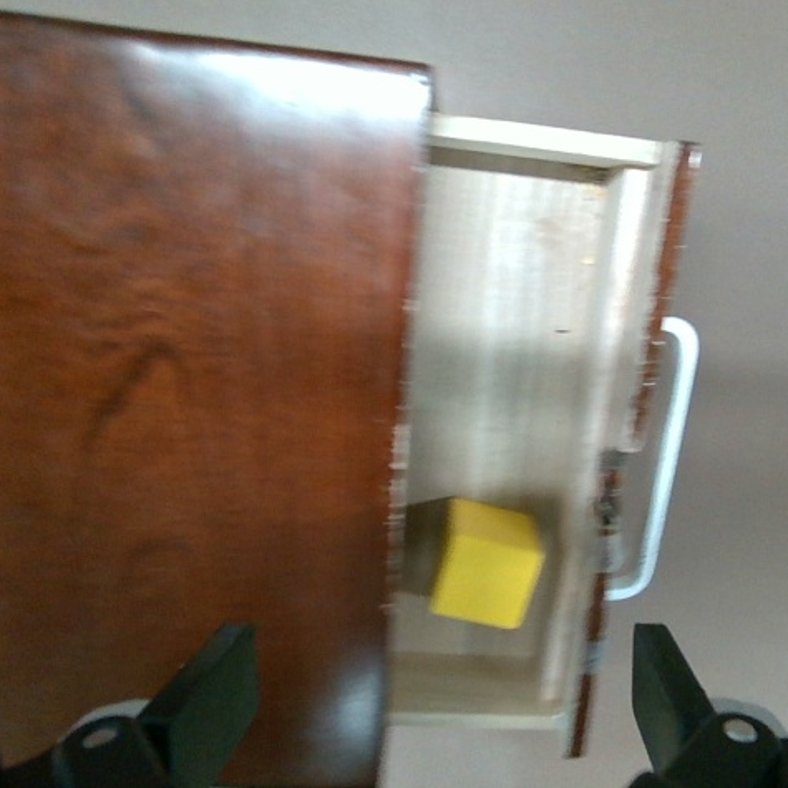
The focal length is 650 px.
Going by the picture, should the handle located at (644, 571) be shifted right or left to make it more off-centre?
right
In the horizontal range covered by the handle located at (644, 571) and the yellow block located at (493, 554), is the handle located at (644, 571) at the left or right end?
right
